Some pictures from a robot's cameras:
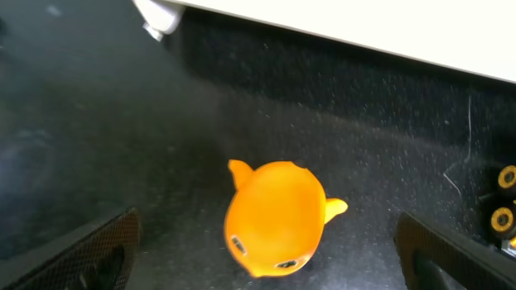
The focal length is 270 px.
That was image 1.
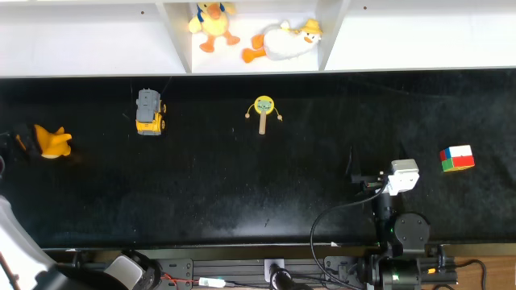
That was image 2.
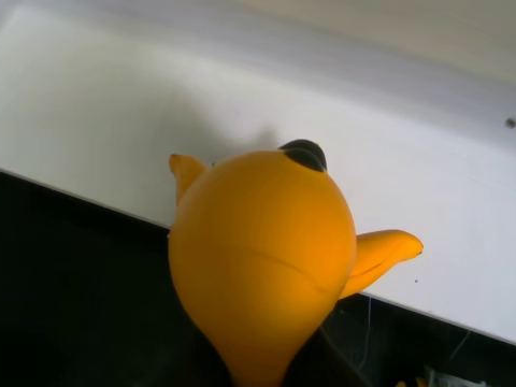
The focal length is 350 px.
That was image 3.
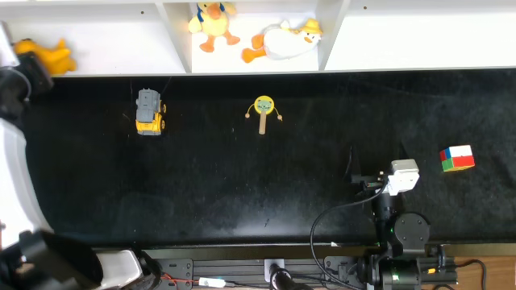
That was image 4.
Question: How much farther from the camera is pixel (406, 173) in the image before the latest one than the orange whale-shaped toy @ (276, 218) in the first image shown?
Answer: 10.3 cm

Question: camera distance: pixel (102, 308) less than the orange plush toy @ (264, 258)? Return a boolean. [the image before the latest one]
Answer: false

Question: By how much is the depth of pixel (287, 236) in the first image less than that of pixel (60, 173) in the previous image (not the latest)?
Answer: 8.1 cm

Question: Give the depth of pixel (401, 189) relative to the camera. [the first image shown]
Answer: ~27.9 cm

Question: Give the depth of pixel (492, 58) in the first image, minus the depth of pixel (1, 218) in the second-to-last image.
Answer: -9.4 cm

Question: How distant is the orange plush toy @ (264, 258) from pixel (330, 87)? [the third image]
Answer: ~23.0 cm

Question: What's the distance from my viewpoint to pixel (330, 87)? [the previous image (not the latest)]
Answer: ~27.0 cm

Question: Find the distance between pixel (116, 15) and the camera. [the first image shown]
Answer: ~37.3 cm

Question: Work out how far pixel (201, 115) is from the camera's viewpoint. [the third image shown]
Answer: ~25.3 cm

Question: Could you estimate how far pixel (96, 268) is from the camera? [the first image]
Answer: ~7.6 cm

